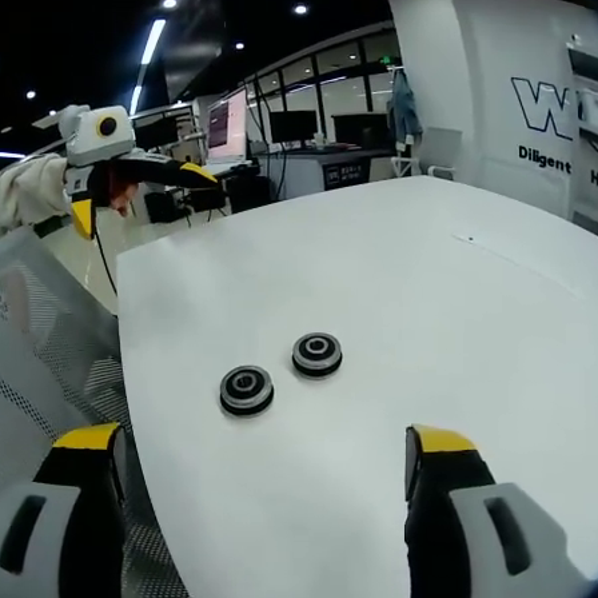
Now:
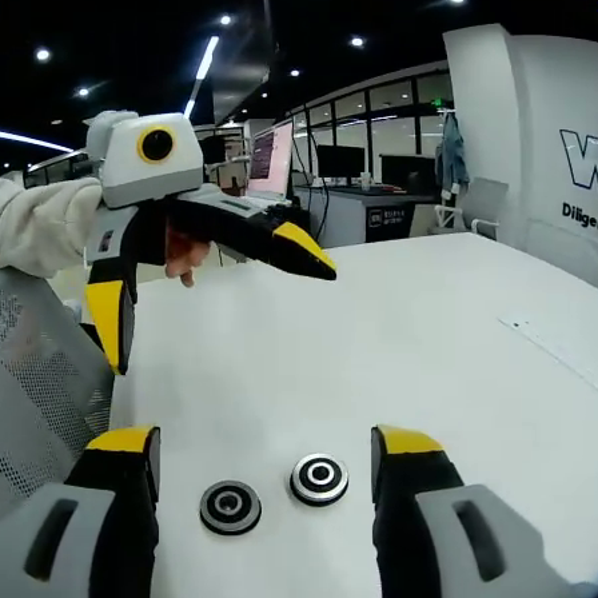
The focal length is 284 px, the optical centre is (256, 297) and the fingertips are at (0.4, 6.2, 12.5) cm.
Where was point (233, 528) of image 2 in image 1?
[251, 403]
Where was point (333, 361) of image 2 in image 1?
[308, 276]
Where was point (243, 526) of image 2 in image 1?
[260, 400]
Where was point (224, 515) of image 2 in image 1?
[242, 392]
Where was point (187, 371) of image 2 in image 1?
[181, 299]
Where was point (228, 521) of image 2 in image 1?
[246, 396]
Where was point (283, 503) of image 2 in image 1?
[290, 377]
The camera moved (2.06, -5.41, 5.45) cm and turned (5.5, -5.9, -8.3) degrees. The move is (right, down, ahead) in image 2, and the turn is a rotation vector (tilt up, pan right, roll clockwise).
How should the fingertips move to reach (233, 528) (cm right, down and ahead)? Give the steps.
Same point in image 1: (251, 403)
Lens distortion: too large to triangulate
Depth by eye ≈ 13.9 cm
Right of the camera ≈ -1.5 cm
Down from the camera ≈ 15.1 cm
From the fingertips = (right, down, depth) − fingertips = (-1.5, 15.1, 13.9) − (0.4, 6.2, 12.5) = (-1.9, 8.9, 1.4) cm
Would the fingertips close on that exact spot? no
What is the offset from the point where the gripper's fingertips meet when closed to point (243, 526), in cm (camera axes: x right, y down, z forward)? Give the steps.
Same point in image 1: (260, 400)
Lens distortion: too large to triangulate
Depth by eye ≈ 14.1 cm
Right of the camera ≈ -0.9 cm
Down from the camera ≈ 15.1 cm
From the fingertips = (right, down, depth) − fingertips = (-0.9, 15.1, 14.1) − (0.4, 6.2, 12.5) = (-1.3, 8.9, 1.6) cm
Would the fingertips close on that exact spot? no
